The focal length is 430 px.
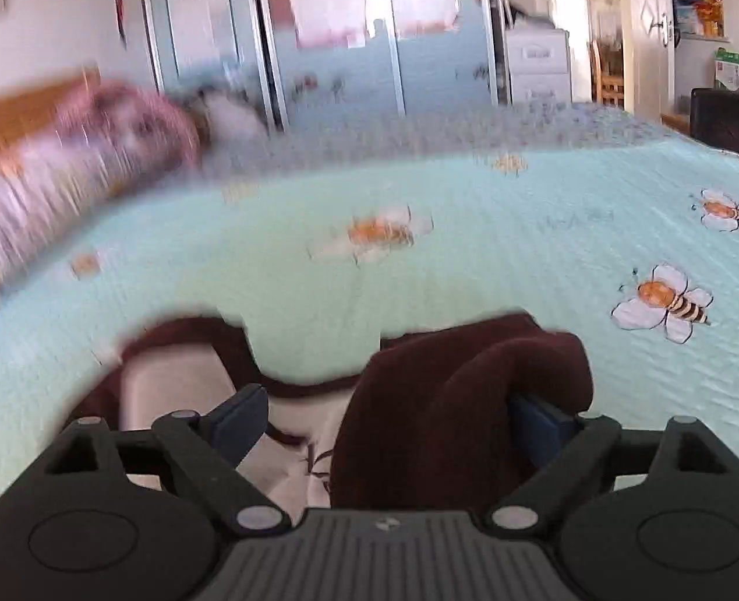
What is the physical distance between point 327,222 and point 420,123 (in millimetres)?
800

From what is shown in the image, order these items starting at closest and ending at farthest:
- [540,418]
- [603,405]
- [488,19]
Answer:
[540,418]
[603,405]
[488,19]

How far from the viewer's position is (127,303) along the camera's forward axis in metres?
0.561

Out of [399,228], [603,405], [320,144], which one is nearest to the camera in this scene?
[603,405]

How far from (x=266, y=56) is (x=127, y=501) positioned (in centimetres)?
253.5

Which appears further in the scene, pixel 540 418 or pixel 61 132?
pixel 61 132

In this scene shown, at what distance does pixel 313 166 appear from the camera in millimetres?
1006

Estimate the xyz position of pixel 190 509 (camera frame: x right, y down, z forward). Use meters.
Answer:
(-0.028, 0.032, 0.057)

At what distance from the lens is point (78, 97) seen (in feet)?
2.979

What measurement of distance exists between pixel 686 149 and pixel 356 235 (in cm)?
78.7

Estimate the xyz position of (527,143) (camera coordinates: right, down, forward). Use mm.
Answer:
(369, -368, 930)

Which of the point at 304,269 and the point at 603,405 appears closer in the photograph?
the point at 603,405

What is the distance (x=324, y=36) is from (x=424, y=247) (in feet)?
6.729

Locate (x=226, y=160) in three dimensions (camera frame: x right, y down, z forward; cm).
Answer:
(-46.1, -44.6, 129.4)

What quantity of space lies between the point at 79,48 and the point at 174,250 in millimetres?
1657

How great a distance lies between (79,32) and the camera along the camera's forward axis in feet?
4.612

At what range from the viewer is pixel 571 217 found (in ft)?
1.810

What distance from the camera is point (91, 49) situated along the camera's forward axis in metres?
1.508

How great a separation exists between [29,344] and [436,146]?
0.950 m

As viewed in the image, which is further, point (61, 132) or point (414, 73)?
point (414, 73)

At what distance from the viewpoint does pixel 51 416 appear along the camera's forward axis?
1.202 ft

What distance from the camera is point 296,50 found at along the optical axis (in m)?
2.086

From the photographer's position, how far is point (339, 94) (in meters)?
2.218
